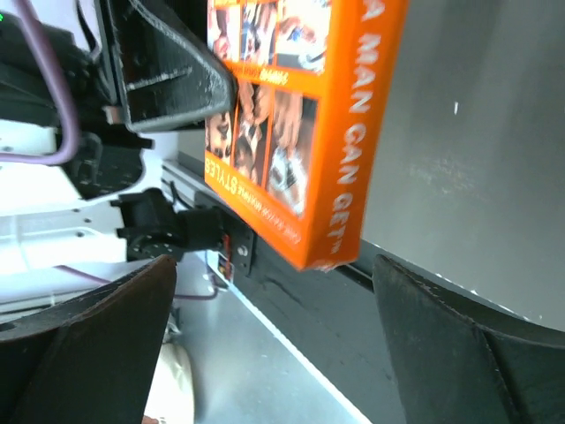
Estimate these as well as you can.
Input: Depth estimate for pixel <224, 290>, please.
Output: 21.1 in, roughly.
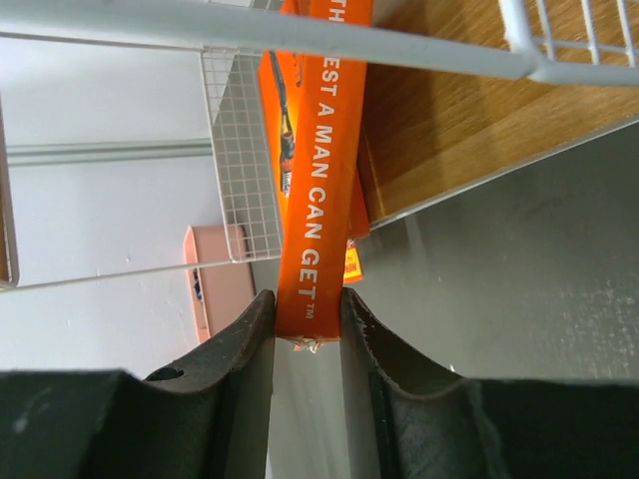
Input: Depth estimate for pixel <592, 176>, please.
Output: 5.4 in, roughly.
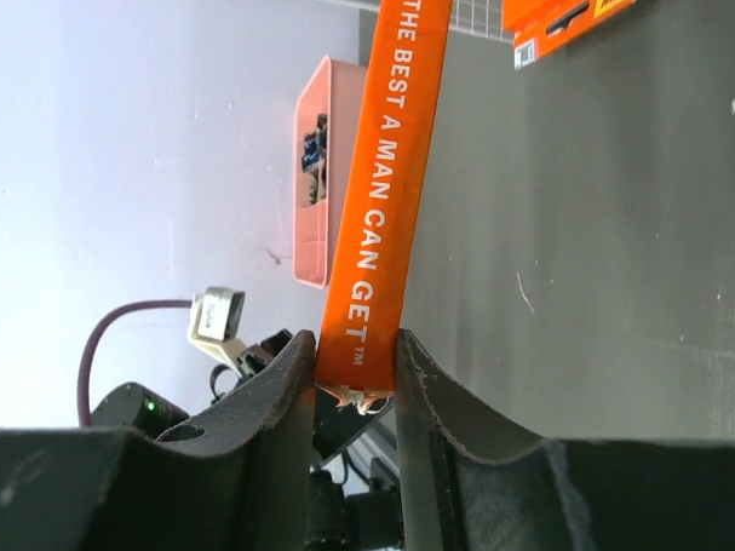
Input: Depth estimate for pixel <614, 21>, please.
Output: 11.1 in, roughly.
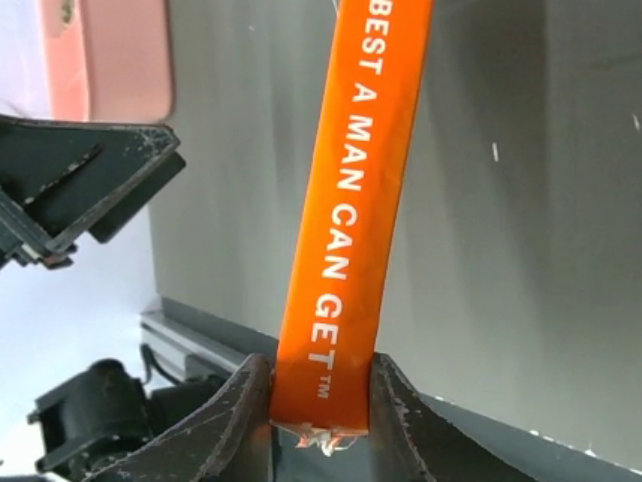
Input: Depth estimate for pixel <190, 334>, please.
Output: 24.8 in, roughly.
